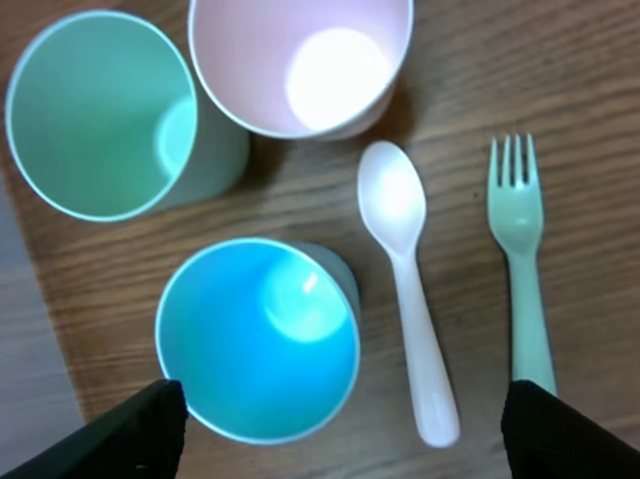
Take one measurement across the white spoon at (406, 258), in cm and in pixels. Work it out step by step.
True size ~ 16.0 cm
Edges: (377, 142), (452, 444)
Size in pixels = sqrt((452 - 377)**2 + (444 - 142)**2) = 311 px
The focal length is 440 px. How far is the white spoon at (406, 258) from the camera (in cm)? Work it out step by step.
Depth = focal length * true size / size in pixels = 440 * 16.0 / 311 = 22.6 cm
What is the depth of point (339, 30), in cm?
22.0
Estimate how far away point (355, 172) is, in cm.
23.0
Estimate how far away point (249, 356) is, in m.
0.21
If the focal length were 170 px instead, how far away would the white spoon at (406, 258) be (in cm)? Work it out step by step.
Depth = focal length * true size / size in pixels = 170 * 16.0 / 311 = 8.7 cm
